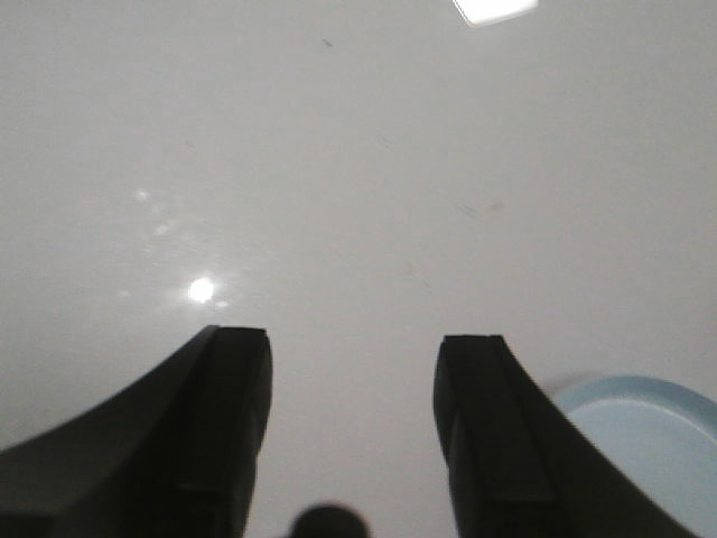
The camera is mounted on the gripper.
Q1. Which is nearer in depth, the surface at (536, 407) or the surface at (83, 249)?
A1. the surface at (536, 407)

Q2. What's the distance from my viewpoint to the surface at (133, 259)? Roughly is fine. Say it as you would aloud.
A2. four hundred forty-four millimetres

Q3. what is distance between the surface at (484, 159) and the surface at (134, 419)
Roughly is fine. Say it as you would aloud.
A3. four hundred fifty millimetres

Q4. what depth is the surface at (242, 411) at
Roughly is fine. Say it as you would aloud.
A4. ninety-one millimetres

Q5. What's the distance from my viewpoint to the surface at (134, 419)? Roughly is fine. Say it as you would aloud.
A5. seventy-nine millimetres

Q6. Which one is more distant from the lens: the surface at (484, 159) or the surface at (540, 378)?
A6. the surface at (484, 159)

